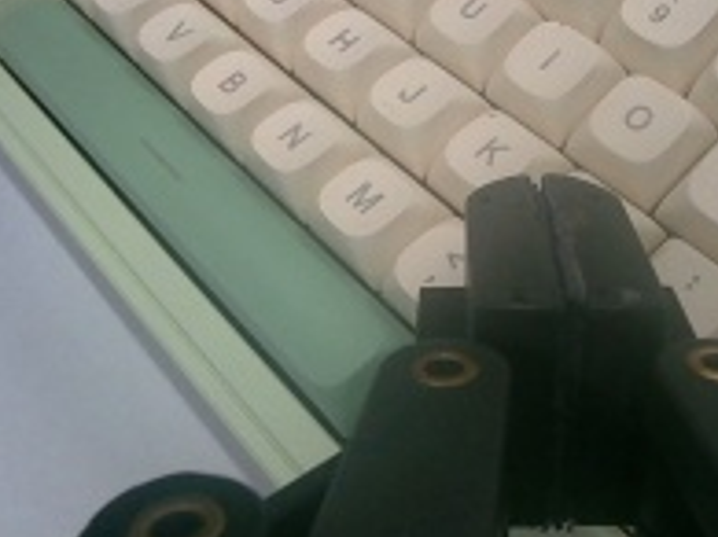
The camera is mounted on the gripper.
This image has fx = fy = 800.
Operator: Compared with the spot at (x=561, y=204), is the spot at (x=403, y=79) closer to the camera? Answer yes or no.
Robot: no
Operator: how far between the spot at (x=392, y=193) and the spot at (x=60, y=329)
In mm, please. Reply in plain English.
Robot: 82 mm
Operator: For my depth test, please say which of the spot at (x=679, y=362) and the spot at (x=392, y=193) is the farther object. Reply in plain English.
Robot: The spot at (x=392, y=193), by depth.
